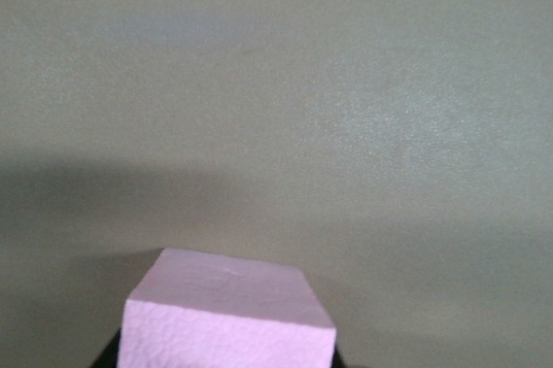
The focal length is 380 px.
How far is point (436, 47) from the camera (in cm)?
15.8
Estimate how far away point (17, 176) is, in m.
0.159
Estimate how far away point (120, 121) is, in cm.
15.8
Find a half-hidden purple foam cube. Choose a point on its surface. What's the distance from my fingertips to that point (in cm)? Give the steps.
Where the fingertips would meet: at (224, 337), depth ~ 16.4 cm
Half-hidden purple foam cube: at (228, 342), depth ~ 10.0 cm
Ahead = object depth - fingertip depth = 10.0 - 16.4 = -6.4 cm
Right of the fingertips ~ 0.5 cm
Down from the fingertips ~ -2.2 cm
Distance = sqrt(ahead**2 + right**2 + down**2) = sqrt((-6.4)**2 + 0.5**2 + (-2.2)**2) = 6.8 cm
